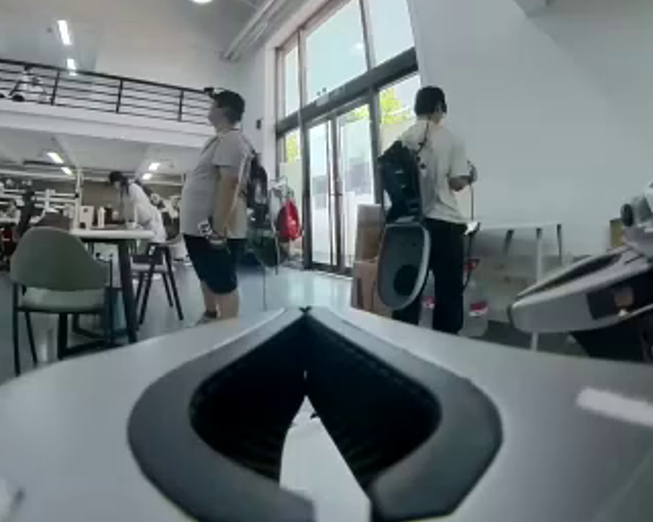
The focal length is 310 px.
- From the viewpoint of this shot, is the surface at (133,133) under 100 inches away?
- Nope
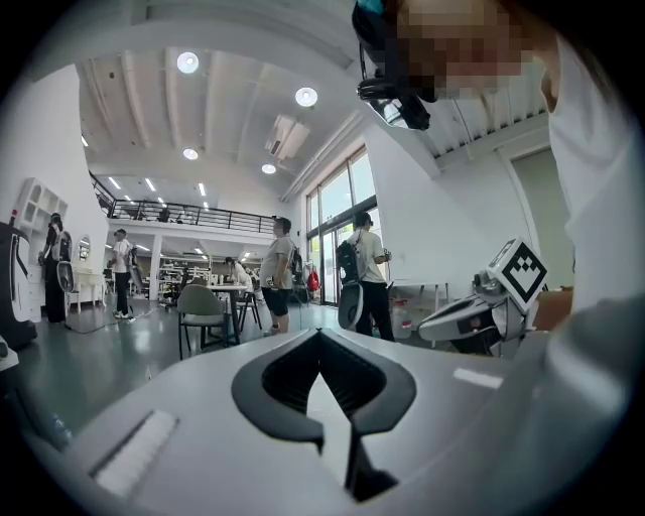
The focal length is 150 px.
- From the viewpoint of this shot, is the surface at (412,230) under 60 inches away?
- Nope
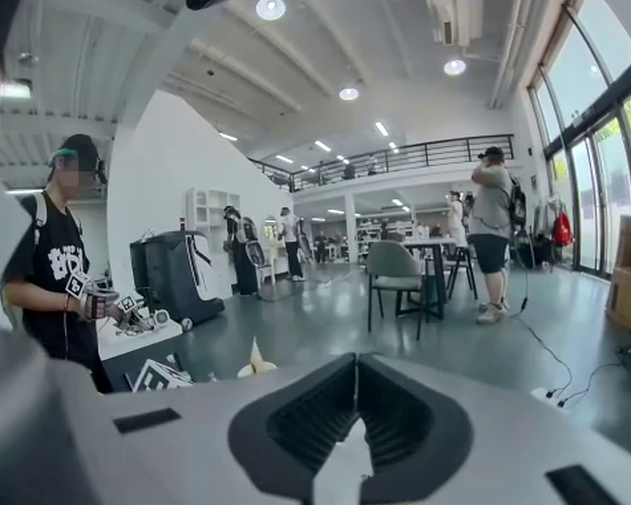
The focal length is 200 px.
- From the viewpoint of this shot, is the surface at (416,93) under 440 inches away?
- Yep
